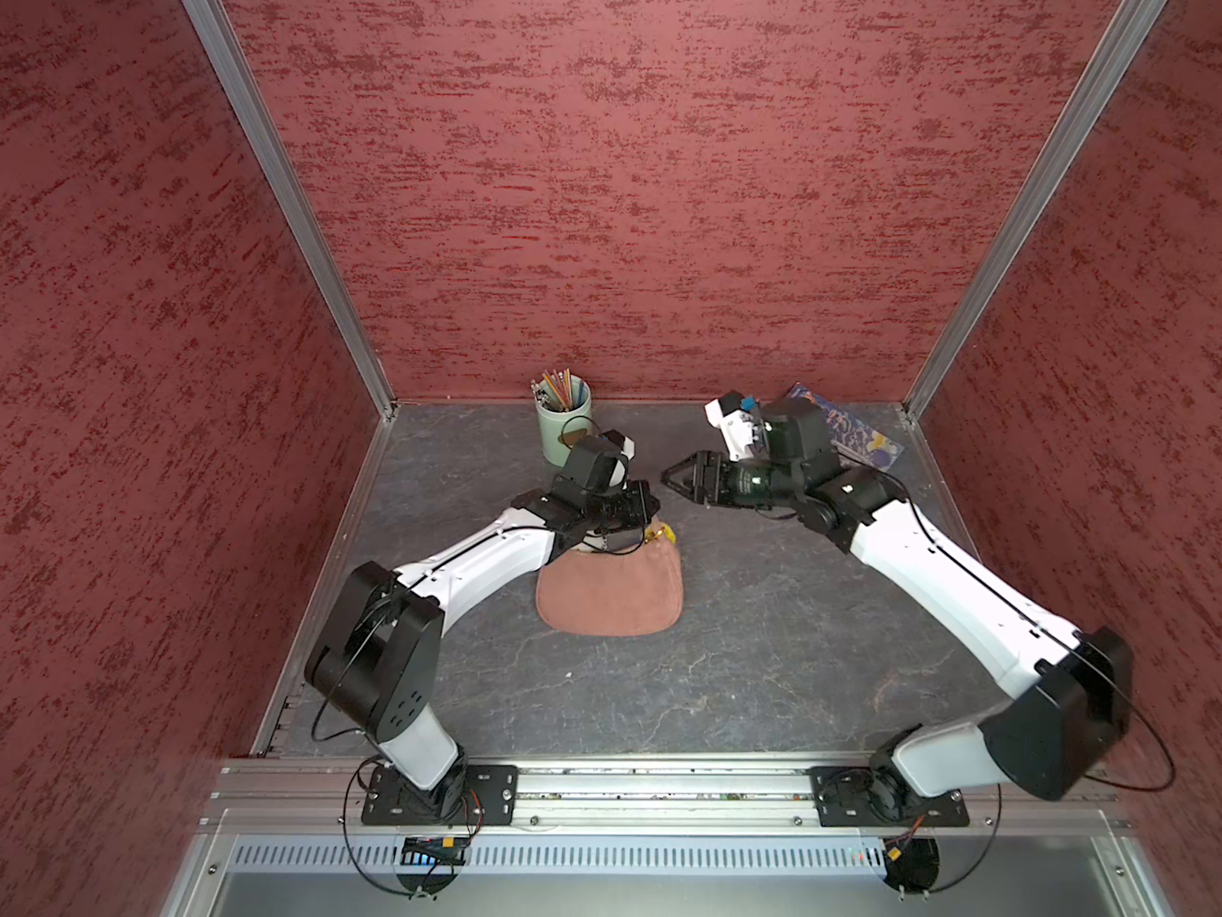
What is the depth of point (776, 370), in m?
1.199
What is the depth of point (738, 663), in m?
0.873
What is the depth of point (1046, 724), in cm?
41.6
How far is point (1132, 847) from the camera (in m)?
0.727
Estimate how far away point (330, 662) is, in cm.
47.1
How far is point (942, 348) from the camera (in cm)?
112.3
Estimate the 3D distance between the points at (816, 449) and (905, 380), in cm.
77.4
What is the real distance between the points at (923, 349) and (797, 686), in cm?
74.2
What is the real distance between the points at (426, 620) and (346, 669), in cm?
8.8
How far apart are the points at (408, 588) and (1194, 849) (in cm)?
95.0
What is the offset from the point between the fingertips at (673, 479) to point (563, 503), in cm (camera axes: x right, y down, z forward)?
-14.2, 2.5, -8.3
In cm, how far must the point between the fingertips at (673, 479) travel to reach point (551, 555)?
21.0
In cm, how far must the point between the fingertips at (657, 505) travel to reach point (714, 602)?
21.0
